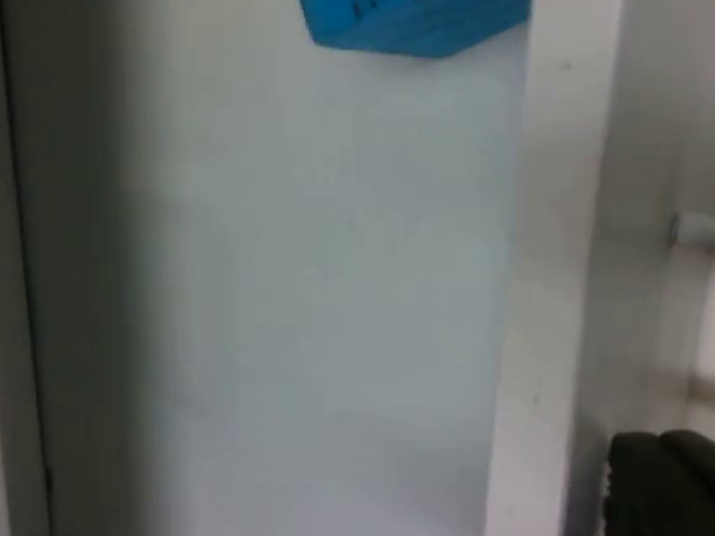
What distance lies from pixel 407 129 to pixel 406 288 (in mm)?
43

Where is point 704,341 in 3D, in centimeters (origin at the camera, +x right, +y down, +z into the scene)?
(6.9, 1.5, 15.3)

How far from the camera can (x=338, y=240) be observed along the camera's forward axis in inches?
8.69

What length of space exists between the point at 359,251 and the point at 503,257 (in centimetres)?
4.6

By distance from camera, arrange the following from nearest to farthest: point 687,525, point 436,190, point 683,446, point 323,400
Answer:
1. point 687,525
2. point 683,446
3. point 436,190
4. point 323,400

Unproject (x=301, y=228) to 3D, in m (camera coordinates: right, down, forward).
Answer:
(-0.017, -0.012, 0.228)

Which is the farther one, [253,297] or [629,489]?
[253,297]

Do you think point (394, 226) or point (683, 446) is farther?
point (394, 226)

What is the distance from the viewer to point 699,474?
10.1 centimetres

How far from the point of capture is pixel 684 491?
9.6cm

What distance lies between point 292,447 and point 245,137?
9.9 centimetres

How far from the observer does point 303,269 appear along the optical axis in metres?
0.230

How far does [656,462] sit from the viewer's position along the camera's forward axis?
104mm

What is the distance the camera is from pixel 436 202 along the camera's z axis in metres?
0.199

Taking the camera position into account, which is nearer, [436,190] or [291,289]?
[436,190]

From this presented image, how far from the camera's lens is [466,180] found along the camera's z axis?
192 mm

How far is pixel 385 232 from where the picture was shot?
21.1cm

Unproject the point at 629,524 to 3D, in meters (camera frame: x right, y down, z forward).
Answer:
(0.037, 0.035, 0.105)

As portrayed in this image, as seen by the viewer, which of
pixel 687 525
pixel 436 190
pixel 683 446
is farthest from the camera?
pixel 436 190

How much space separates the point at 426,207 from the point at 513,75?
0.136 ft

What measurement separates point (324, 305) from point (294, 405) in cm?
3.7

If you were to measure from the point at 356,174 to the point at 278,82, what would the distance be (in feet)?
0.123

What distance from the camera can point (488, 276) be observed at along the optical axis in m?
0.191
